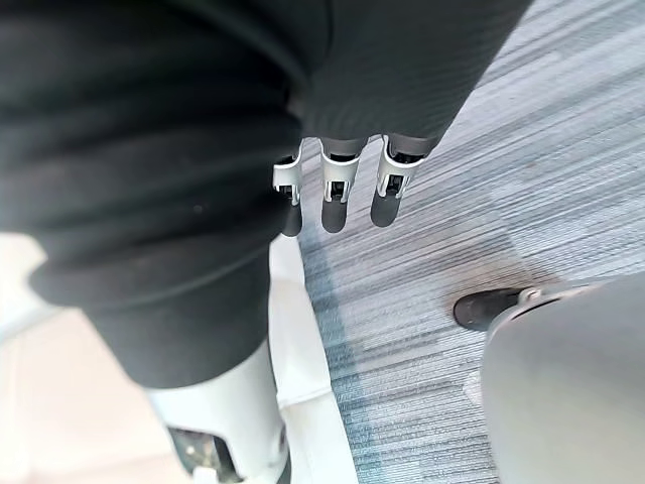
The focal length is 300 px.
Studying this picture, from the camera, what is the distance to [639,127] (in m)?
0.461

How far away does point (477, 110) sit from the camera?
21.98 inches

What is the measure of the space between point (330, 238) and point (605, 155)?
18.52 inches

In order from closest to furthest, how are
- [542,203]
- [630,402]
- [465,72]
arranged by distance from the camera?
[465,72]
[630,402]
[542,203]

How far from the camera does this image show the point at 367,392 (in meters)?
0.561

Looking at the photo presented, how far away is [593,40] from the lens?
0.502 meters

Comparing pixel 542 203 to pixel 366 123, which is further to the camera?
pixel 542 203

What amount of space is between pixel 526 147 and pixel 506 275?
22.2 centimetres

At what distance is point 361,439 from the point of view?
55.5 cm

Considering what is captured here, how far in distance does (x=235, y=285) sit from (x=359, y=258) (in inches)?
21.57

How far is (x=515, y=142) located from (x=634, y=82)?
19.3 cm

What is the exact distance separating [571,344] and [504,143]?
482 mm

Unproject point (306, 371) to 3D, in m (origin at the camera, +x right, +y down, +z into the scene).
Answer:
(-0.013, 0.198, 0.519)

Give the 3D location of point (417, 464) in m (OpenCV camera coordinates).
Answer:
(0.175, 0.355, 0.519)

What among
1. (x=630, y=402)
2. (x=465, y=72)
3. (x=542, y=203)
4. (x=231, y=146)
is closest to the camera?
(x=231, y=146)

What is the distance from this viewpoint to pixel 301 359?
0.517 meters

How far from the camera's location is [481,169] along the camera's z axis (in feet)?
1.770

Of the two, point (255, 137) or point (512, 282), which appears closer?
point (255, 137)

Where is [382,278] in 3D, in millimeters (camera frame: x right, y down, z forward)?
(128, 45, 578)

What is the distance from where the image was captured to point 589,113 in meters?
0.490

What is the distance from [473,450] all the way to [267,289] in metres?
0.583

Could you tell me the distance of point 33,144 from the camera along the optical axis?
0.148ft
